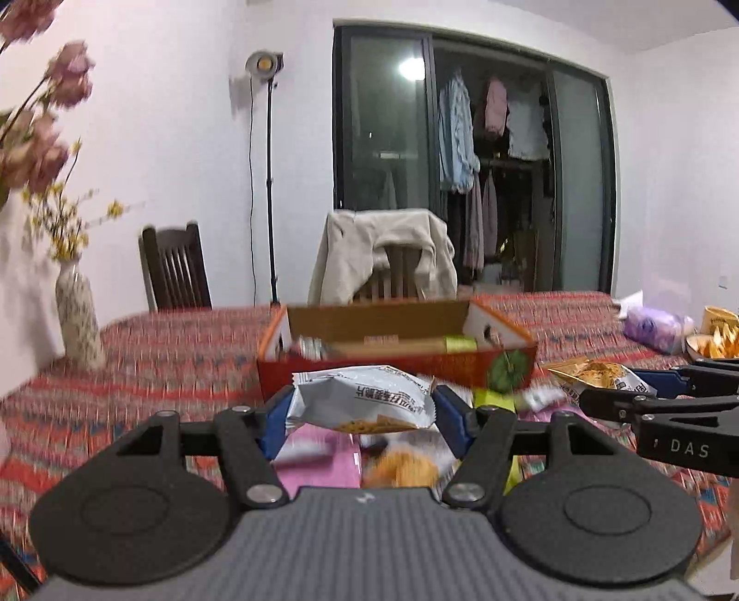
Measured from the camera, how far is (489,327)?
0.518 meters

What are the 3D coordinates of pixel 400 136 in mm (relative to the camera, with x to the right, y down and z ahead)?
(222, -1150, 2111)

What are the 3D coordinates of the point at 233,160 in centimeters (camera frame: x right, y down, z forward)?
(-73.7, -81.7, 168.3)

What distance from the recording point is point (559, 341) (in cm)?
55.9

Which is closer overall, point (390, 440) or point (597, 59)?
point (390, 440)

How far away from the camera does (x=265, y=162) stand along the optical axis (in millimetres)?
1798

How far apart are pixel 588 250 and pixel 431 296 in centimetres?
193.5

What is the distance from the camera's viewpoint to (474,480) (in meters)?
0.064

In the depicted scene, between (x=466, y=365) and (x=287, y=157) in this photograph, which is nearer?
(x=466, y=365)

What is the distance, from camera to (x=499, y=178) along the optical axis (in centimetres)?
345.6

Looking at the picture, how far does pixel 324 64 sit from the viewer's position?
1.778 meters

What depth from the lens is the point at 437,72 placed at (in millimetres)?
2337

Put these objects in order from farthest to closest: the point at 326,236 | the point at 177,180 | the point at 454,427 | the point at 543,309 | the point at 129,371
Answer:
the point at 326,236 > the point at 177,180 > the point at 543,309 > the point at 129,371 > the point at 454,427

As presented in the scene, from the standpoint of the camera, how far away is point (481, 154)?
3.005 metres

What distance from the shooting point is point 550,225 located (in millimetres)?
3494

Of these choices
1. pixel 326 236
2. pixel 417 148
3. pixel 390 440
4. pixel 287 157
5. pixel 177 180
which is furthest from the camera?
pixel 417 148

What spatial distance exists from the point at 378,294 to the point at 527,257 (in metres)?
3.159

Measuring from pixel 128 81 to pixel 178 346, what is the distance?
778mm

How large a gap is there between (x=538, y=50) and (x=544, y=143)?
1065 mm

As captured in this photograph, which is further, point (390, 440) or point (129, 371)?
point (129, 371)

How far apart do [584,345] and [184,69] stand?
1.561 m

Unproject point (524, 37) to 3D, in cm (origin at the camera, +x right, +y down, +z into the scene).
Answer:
(121.1, -208.4, 183.3)

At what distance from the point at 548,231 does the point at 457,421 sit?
162.55 inches
